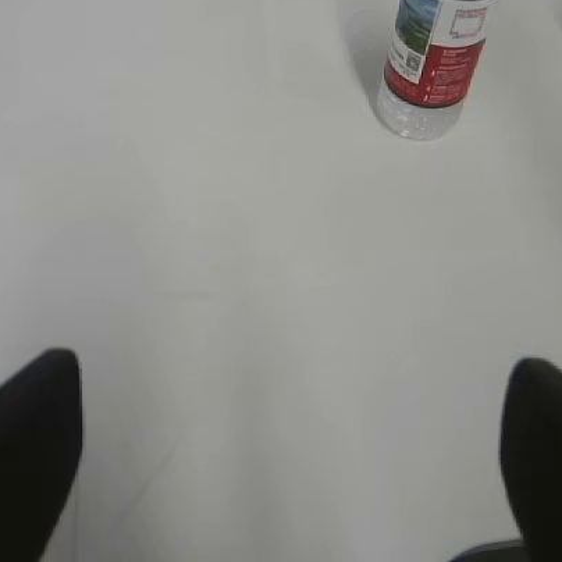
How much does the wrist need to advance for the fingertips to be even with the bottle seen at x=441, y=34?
The bottle seen at x=441, y=34 is 12.3 in ahead.

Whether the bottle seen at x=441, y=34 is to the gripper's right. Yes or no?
yes

